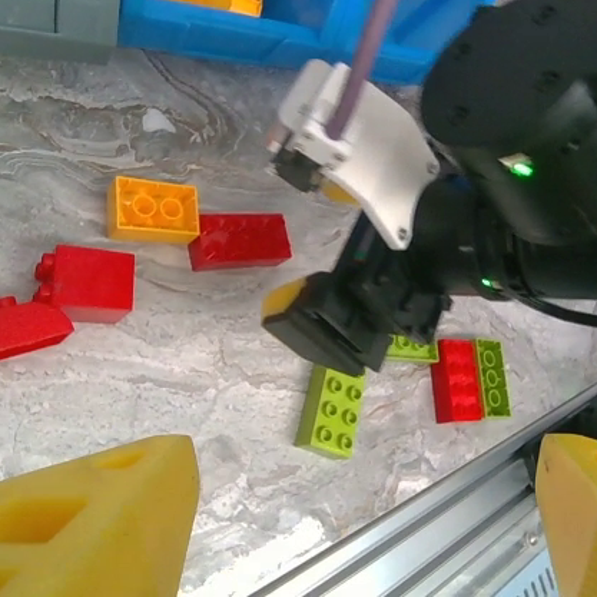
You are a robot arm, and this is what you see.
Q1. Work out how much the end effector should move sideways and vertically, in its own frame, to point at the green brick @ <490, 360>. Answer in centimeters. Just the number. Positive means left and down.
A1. -10.4, 20.8

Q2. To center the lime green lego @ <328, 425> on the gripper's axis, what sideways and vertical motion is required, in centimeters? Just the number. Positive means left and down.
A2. 2.3, 17.7

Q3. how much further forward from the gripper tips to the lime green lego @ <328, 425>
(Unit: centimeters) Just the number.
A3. 20.2

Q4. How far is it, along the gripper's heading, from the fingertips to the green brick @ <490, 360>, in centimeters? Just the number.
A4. 31.5

